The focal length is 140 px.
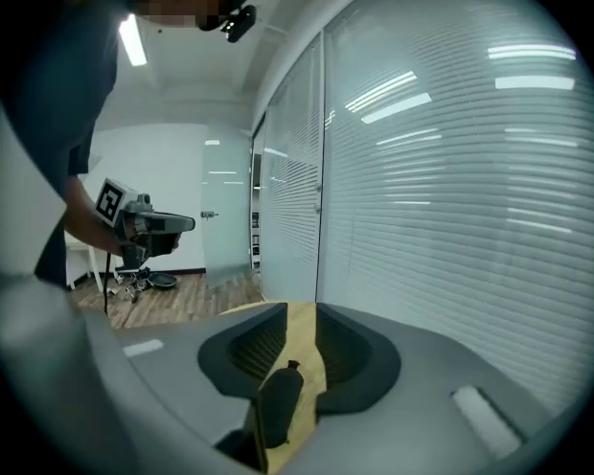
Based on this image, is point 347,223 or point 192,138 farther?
point 192,138

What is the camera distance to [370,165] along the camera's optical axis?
380 mm

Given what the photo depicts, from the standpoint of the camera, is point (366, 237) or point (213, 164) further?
point (213, 164)

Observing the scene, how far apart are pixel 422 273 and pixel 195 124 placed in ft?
9.801

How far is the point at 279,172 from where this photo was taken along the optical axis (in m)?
1.012

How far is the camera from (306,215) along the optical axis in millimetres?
723

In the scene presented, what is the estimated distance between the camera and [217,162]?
165.3 cm

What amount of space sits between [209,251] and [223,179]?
3.266 feet

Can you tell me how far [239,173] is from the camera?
1824 millimetres

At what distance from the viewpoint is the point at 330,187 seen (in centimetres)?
55.4

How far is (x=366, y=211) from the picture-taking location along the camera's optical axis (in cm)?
41.4

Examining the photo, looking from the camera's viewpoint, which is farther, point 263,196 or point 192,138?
point 192,138

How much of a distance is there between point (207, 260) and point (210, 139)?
1663 mm

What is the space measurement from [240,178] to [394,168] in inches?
76.81

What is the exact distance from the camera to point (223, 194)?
178.4 cm

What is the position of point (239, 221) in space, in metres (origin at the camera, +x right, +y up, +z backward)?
(-0.819, 0.220, -1.960)

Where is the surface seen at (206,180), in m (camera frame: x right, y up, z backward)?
(-1.185, 0.735, -1.641)
